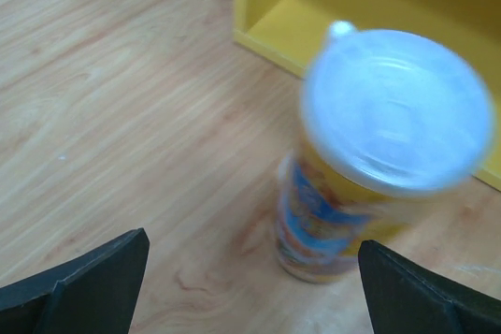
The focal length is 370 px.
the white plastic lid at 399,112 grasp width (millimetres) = 64
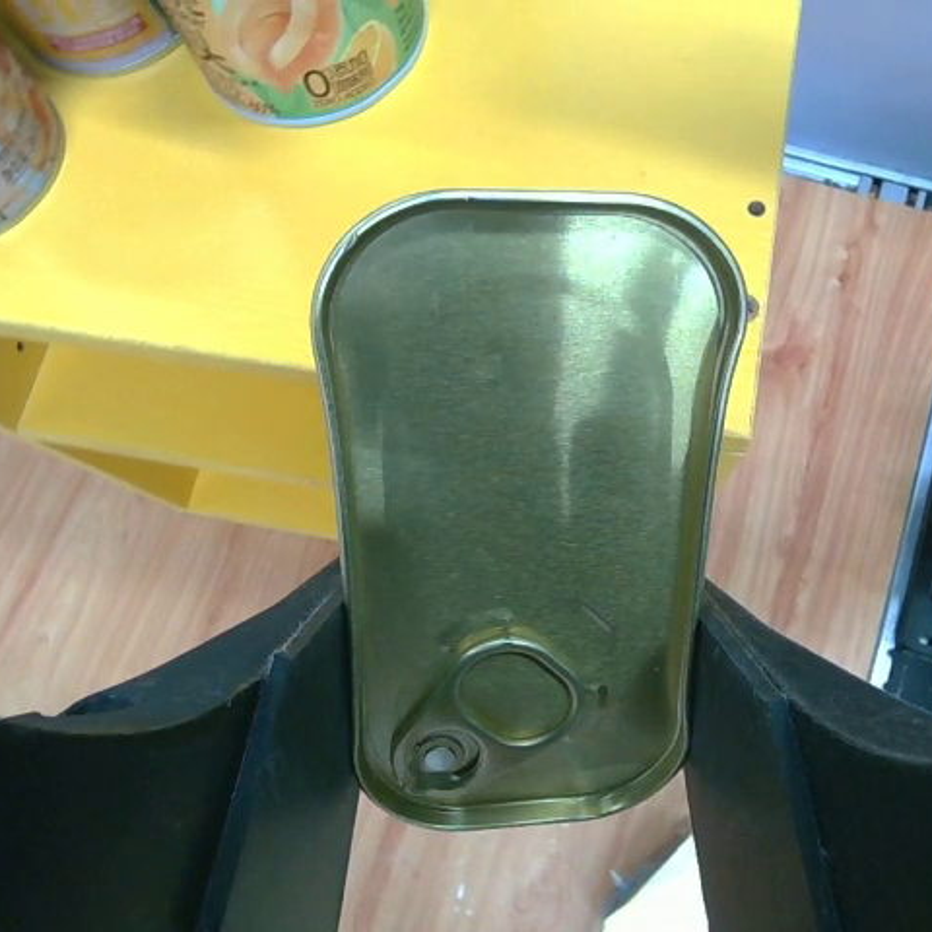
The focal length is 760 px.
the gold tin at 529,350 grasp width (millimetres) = 52
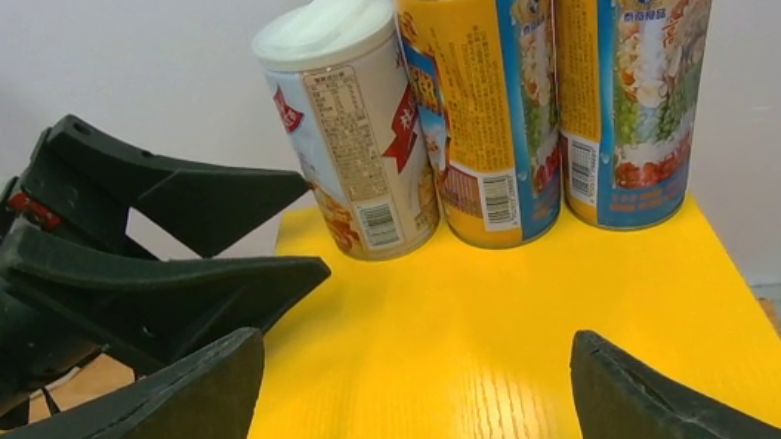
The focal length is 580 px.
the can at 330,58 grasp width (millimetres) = 61
